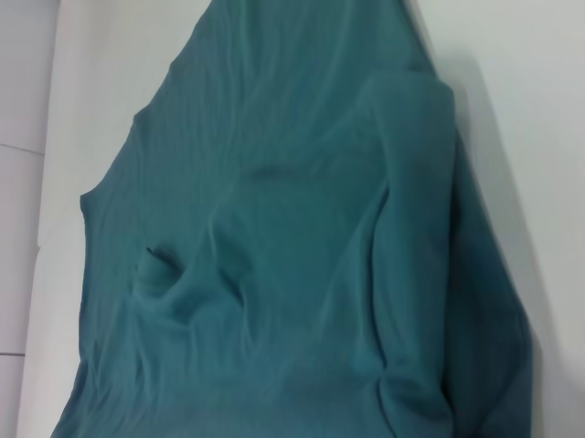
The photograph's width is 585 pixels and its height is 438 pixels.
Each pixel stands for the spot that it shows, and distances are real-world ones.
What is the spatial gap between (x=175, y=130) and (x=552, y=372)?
398 millimetres

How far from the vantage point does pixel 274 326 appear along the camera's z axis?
0.321m

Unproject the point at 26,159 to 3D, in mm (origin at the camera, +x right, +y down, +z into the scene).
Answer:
(-509, -117, 1050)

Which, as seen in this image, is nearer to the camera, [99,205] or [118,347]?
[118,347]

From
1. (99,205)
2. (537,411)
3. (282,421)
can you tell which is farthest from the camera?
(99,205)

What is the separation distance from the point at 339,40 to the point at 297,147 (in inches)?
2.59

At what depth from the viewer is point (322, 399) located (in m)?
0.275

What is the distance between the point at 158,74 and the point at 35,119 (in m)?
0.629

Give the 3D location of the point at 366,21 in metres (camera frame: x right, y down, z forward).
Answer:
(0.037, -0.109, 0.303)

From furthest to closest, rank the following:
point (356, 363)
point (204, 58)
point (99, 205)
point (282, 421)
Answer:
point (99, 205), point (204, 58), point (282, 421), point (356, 363)

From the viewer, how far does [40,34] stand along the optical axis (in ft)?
3.870

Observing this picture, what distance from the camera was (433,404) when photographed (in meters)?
0.221

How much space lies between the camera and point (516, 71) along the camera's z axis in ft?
0.747

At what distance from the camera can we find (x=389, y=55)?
0.934ft

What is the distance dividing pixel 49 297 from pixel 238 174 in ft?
1.825

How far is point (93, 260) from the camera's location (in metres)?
0.642

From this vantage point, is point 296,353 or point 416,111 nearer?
point 416,111

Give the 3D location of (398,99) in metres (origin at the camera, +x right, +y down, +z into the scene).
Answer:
(0.049, -0.059, 0.269)

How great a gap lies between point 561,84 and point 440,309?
10.0 cm

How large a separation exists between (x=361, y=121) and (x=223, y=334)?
6.68 inches

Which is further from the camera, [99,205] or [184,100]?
[99,205]

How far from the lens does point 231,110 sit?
42.0 centimetres

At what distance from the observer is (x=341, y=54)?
31.5 cm
